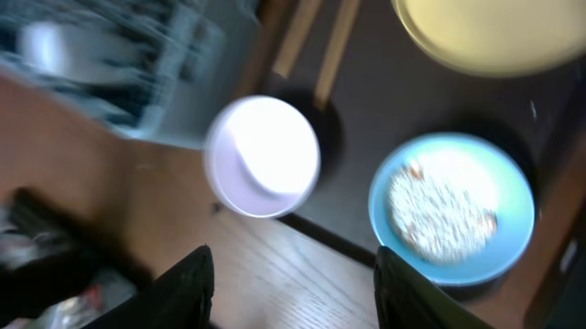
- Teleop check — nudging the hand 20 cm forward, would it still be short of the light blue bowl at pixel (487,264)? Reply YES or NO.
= NO
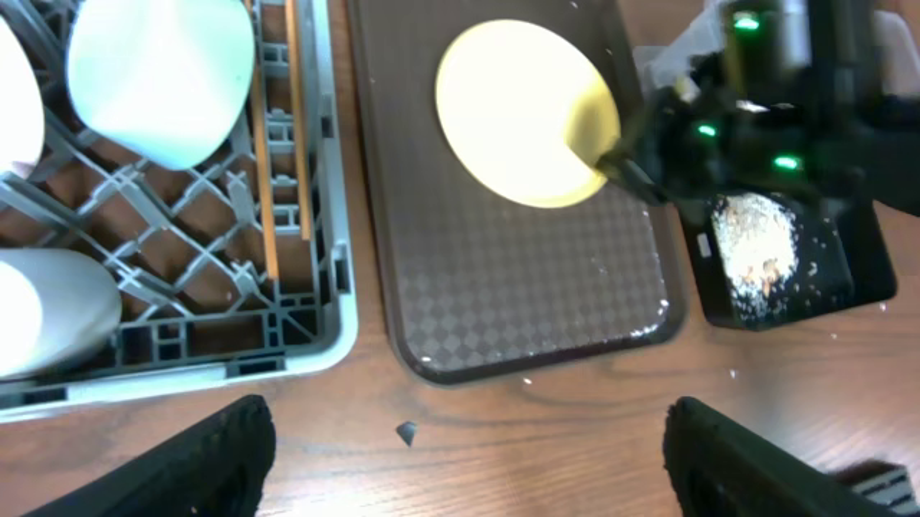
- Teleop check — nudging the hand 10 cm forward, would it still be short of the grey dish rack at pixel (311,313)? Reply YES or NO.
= YES
